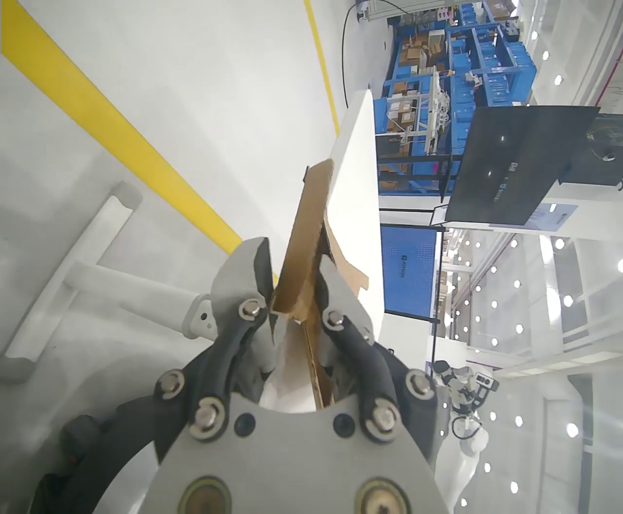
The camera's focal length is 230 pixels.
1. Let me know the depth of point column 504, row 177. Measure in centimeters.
207.0 cm
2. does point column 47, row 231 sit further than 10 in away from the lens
yep
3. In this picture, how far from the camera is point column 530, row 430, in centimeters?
386.1 cm
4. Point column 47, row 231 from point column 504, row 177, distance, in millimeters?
3033 mm
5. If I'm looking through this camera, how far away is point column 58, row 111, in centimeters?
44.6 cm
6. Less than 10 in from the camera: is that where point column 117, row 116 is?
nope
